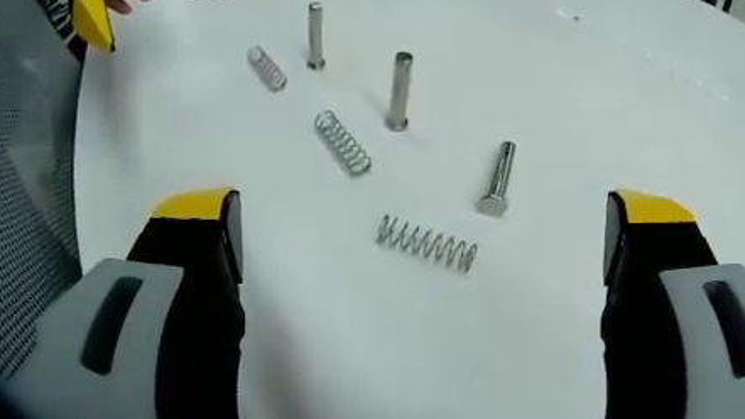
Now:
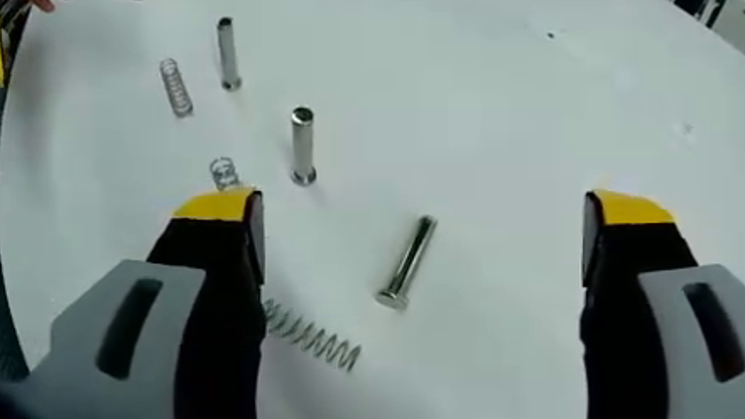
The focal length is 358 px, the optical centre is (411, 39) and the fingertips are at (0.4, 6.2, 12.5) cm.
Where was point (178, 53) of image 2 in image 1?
[261, 43]
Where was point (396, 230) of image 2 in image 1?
[484, 155]
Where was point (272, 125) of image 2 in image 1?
[361, 90]
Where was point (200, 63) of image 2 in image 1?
[282, 51]
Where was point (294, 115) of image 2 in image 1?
[397, 58]
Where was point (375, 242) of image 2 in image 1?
[468, 165]
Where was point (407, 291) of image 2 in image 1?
[504, 198]
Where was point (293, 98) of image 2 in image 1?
[373, 72]
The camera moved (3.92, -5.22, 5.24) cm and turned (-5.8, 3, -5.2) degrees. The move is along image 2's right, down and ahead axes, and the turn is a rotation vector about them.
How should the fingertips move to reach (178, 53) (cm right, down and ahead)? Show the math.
Same point in image 1: (261, 43)
Lens distortion: noticeable, but triangulation still works here
With the camera's turn undone = (261, 43) rotated by (5.8, -3, 5.2) degrees = (239, -9)
Disparity in y = -9 - 53 = -62 px
Pixels from centre = -9 - 39 = -48 px
Depth = (focal length · move down - pixels from centre · move ahead) / disparity = (358 · (-5.22) - (-48) · 5.24) / (-62) = (-1868.76 - (-251.52)) / (-62) = -1617.24 / (-62) = 26.1 cm
Right of the camera ≈ -20.1 cm
Down from the camera ≈ 1.2 cm
Offset = (right, down, depth) - fingertips = (-20.1, 1.2, 26.1) - (0.4, 6.2, 12.5) = (-20.5, -5.0, 13.6) cm
Between the fingers? no
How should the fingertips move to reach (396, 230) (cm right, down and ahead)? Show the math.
Same point in image 1: (484, 155)
Lens distortion: too large to triangulate
Depth by eye ≈ 18.9 cm
Right of the camera ≈ -0.9 cm
Down from the camera ≈ 11.2 cm
Offset = (right, down, depth) - fingertips = (-0.9, 11.2, 18.9) - (0.4, 6.2, 12.5) = (-1.3, 5.0, 6.4) cm
Between the fingers? no
